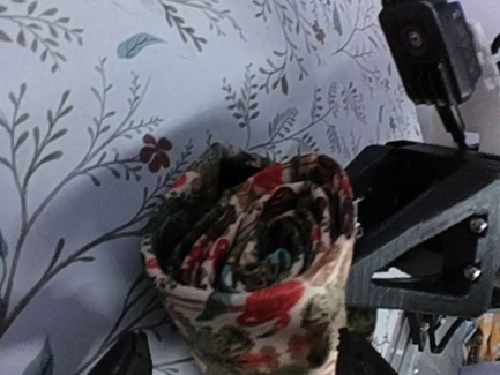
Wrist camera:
Where's the fabric at <248, 242> relative to you, gripper frame, all three ways? No need to be exact. 2 millimetres to the right, 9 millimetres up, 35 millimetres forward.
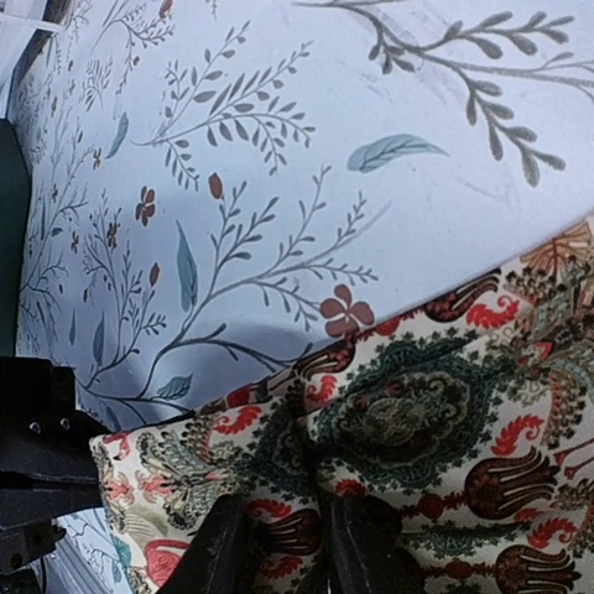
Where's the fabric at <504, 411> relative to you, gripper frame, all three ways? No need to be exact. 39 millimetres to the right, 39 millimetres up, 11 millimetres back.
